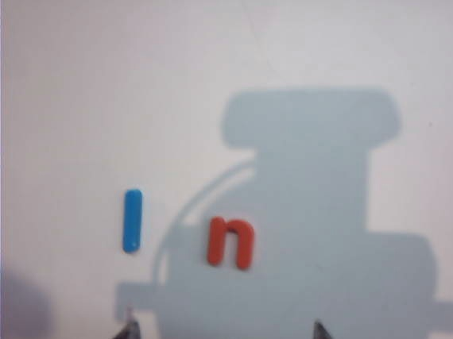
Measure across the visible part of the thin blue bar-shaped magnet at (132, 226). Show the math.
True size ≈ 3.2 cm
Edge pixels: (131, 252), (134, 189)
Apparent size = √((134 − 131)² + (252 − 189)²) = 63 px
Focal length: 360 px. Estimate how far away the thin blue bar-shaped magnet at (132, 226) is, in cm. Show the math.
Distance = focal length × true size ÷ apparent size = 360 × 3.2 ÷ 63 = 18.3 cm
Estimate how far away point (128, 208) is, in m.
0.183
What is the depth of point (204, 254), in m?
0.181
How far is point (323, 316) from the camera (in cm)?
17.3
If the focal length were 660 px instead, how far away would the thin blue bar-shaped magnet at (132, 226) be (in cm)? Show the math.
Distance = focal length × true size ÷ apparent size = 660 × 3.2 ÷ 63 = 33.5 cm
